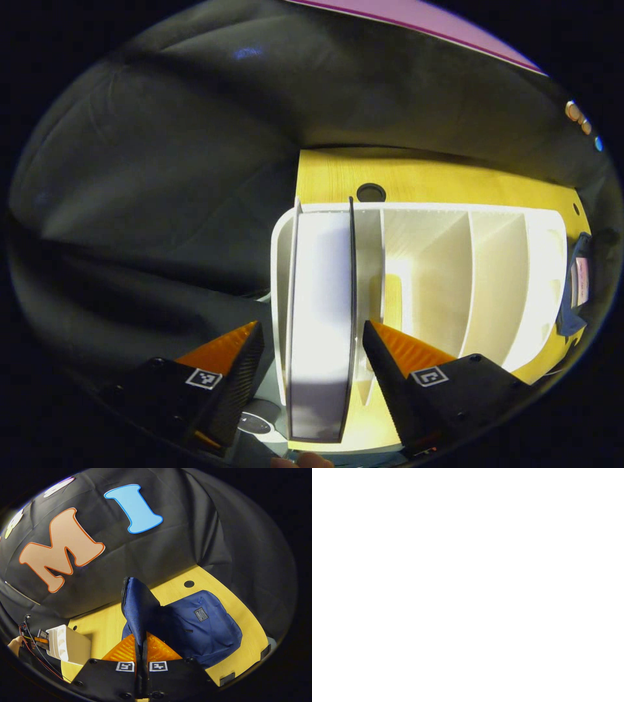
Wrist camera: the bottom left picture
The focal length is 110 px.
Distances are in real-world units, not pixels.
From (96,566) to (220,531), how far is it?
68.6cm

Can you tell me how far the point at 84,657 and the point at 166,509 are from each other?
0.866 m

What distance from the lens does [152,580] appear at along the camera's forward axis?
0.549m

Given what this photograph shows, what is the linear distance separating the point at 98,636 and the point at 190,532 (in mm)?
776

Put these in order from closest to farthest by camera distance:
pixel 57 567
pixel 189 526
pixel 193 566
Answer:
pixel 57 567
pixel 189 526
pixel 193 566

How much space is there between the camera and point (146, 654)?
7.1 cm

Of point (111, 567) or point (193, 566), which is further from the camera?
point (193, 566)

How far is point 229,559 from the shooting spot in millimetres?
556

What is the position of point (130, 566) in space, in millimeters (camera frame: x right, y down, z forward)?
(-115, -96, 459)

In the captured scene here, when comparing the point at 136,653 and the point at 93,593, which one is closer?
the point at 136,653

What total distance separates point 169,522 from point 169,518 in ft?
0.066

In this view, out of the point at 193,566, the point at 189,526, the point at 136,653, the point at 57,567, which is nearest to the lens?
the point at 136,653

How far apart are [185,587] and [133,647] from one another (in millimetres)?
477

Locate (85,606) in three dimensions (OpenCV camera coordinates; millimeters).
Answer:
(-409, 143, 497)

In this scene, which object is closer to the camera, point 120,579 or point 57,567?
point 57,567

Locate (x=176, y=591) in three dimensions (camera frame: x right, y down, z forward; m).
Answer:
(0.104, 0.036, 0.526)

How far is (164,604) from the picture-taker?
483 mm

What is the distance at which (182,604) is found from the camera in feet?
1.201

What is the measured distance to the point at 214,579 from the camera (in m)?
0.497

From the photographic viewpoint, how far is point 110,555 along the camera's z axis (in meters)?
0.392

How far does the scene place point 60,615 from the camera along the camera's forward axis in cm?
47.0

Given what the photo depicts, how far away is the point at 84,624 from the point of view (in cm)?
52.0

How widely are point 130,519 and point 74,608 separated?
0.620 metres
